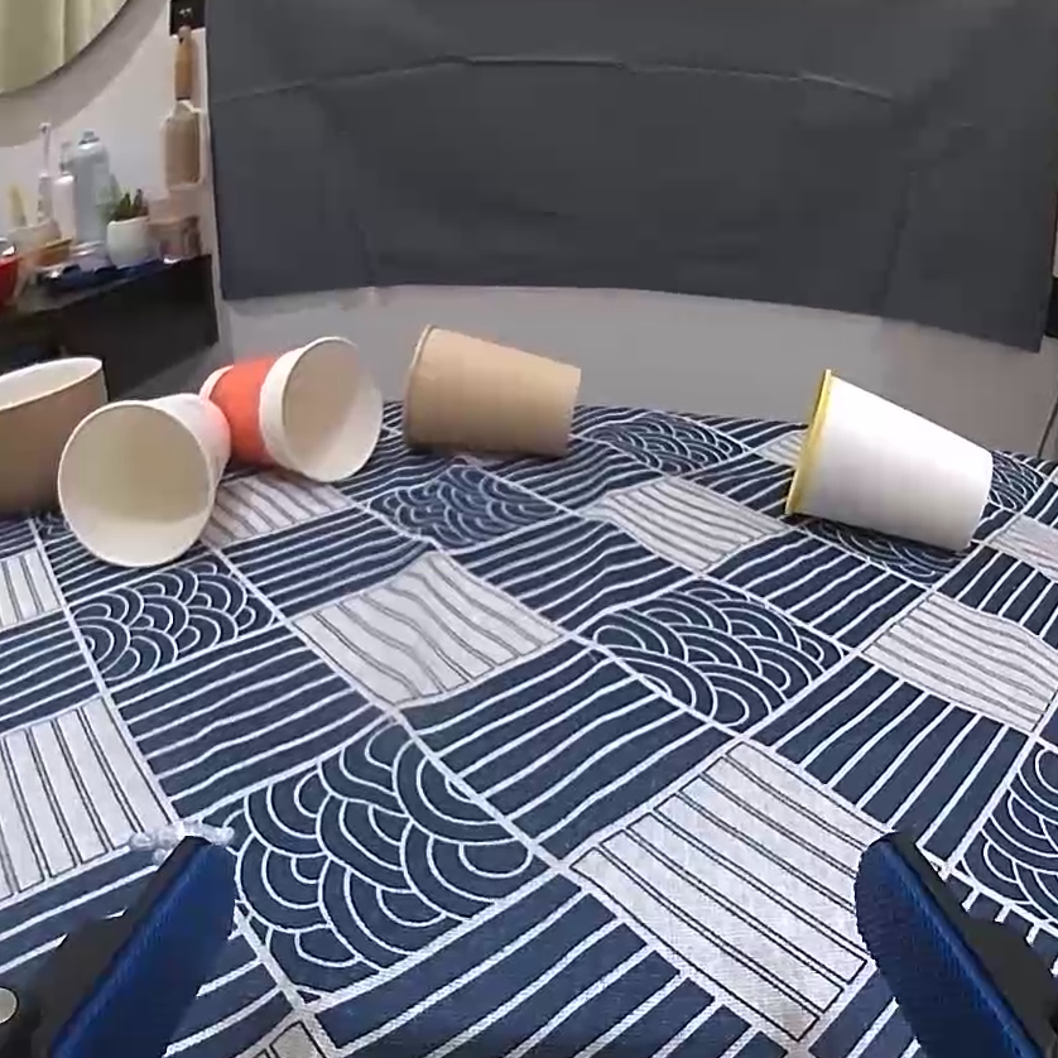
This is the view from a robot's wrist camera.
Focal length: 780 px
Operator: Mirror the photo across its vertical centre line. From the brown paper cup located at (476,398), which way is the brown mug located at (6,426) now, right or left?
Robot: right
Operator: Which direction, left or right, would the brown mug located at (6,426) need to go to end up on the other side of the brown paper cup located at (476,398) as seen by the camera?
Robot: right
